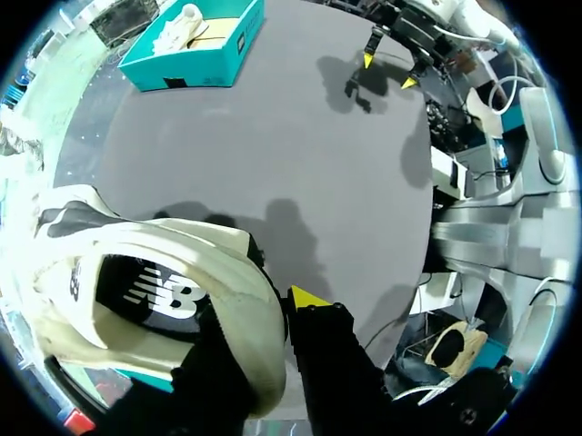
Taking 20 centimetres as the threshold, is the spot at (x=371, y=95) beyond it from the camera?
yes

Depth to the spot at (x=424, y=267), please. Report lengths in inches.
The spot at (x=424, y=267) appears at a camera distance of 27.9 inches.

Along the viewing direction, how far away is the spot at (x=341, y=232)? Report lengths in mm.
From where the picture was taken, the spot at (x=341, y=232) is about 418 millimetres away.

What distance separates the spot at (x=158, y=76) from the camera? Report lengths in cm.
The distance from the camera to the spot at (x=158, y=76) is 30.3 centimetres.

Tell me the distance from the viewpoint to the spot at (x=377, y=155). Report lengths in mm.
The depth of the spot at (x=377, y=155) is 430 millimetres.

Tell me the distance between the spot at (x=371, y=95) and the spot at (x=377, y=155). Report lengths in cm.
A straight line from the spot at (x=371, y=95) to the spot at (x=377, y=155) would be 19.3 centimetres long.

